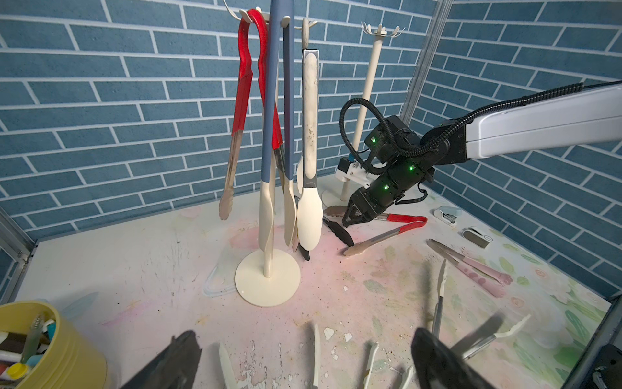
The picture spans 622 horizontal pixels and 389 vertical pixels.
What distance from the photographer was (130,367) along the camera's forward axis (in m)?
0.33

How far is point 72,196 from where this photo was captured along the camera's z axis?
505mm

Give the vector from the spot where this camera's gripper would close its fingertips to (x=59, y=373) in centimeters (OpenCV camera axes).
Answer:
(-25.1, 10.6, 12.5)

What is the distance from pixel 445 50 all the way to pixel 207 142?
82.5cm

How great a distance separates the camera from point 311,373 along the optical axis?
13.67 inches

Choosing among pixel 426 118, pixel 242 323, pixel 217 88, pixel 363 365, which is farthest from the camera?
pixel 426 118

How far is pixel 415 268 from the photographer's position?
0.53 m

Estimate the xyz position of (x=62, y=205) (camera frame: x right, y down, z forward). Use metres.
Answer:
(-0.562, -0.008, 0.505)

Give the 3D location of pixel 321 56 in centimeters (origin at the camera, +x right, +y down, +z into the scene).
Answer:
(4.8, -39.7, 60.8)

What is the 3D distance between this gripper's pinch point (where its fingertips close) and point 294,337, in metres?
0.33

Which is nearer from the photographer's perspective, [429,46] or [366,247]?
[366,247]

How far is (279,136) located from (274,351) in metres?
0.32

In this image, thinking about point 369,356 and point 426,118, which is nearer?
point 369,356

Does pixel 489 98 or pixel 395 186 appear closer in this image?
pixel 395 186

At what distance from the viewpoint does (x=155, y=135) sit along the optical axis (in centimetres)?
52.0

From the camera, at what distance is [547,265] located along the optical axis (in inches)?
23.04

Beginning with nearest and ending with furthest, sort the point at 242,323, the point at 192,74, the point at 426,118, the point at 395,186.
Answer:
1. the point at 242,323
2. the point at 395,186
3. the point at 192,74
4. the point at 426,118

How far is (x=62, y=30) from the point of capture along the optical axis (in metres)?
0.37

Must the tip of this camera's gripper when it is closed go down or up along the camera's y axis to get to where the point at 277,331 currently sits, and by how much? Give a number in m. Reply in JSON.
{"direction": "down", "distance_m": 0.154}

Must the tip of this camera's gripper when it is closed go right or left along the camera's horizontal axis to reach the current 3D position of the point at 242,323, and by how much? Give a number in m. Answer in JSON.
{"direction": "left", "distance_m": 0.111}

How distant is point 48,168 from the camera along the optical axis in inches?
18.01

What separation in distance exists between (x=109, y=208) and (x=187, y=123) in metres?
0.29

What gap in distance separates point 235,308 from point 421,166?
16.30 inches

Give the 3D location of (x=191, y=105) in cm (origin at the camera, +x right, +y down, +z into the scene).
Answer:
(-27.1, -23.2, 52.2)

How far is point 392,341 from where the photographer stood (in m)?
0.40

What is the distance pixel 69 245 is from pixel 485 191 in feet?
3.84

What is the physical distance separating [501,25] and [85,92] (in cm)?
102.8
